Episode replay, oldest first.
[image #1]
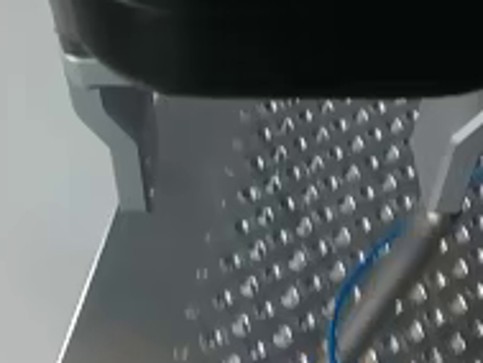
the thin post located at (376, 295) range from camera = 26.3 cm
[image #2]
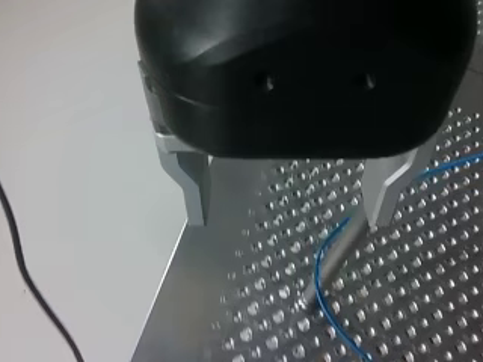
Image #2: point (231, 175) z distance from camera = 40.9 cm
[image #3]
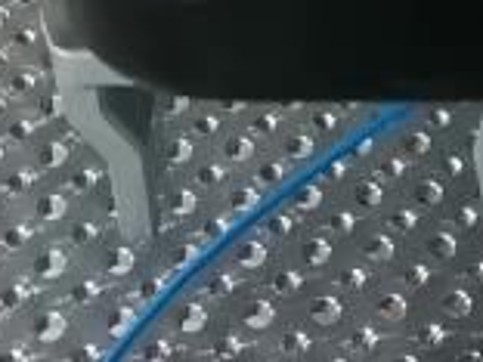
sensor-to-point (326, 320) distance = 27.9 cm
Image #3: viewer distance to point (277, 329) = 27.3 cm
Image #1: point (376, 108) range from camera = 44.4 cm
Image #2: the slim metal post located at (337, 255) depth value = 27.6 cm
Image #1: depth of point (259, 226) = 38.9 cm
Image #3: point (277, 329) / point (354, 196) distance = 5.4 cm
